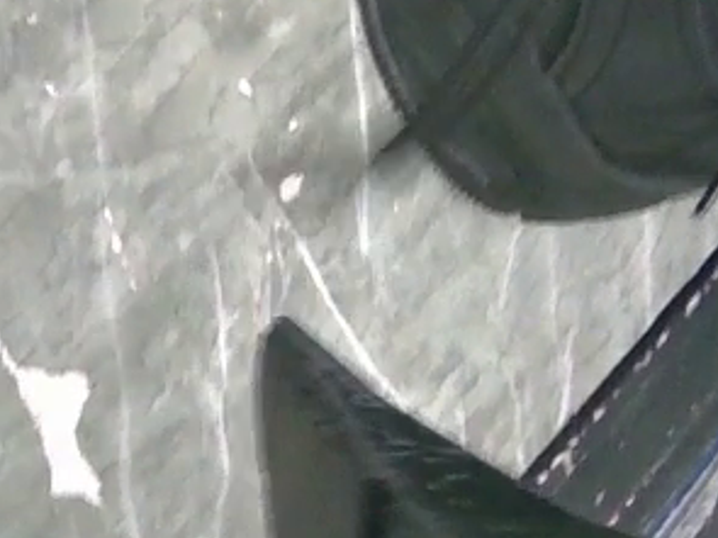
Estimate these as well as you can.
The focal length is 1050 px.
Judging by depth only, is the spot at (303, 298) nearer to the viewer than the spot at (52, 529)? no
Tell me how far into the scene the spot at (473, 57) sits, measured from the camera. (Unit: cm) approx. 25 cm
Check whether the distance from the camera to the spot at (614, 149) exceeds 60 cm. no
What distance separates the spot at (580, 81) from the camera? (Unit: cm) approx. 24 cm
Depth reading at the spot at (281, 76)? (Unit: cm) approx. 26 cm
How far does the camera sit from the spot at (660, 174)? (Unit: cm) approx. 26 cm
